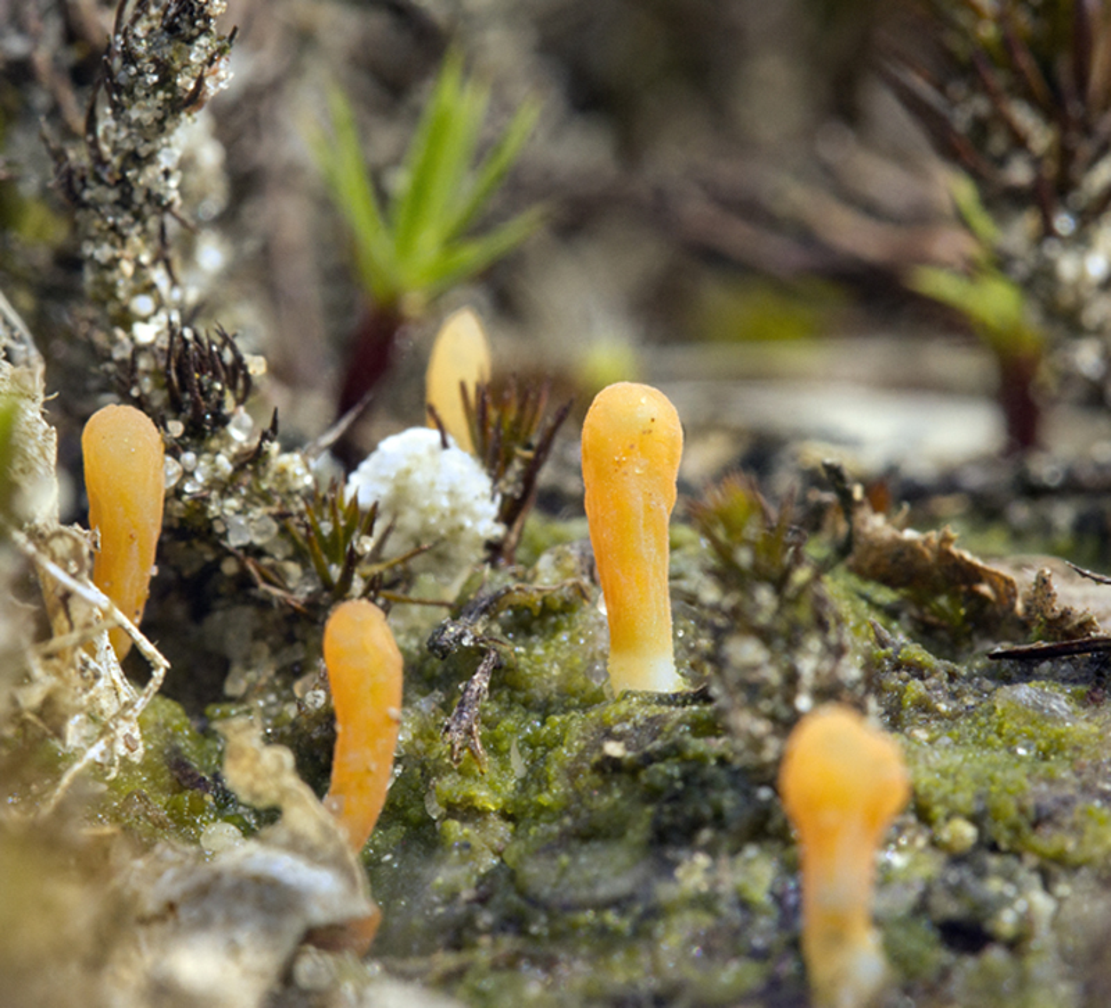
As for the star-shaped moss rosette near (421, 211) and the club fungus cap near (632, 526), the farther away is the star-shaped moss rosette.
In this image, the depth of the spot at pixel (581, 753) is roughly 5.5 centimeters.
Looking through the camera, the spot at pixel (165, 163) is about 6.4 centimeters away.
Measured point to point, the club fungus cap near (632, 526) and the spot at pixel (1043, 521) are 3.4 centimeters apart.
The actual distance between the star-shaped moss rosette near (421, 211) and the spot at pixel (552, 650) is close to 2.7 centimeters.
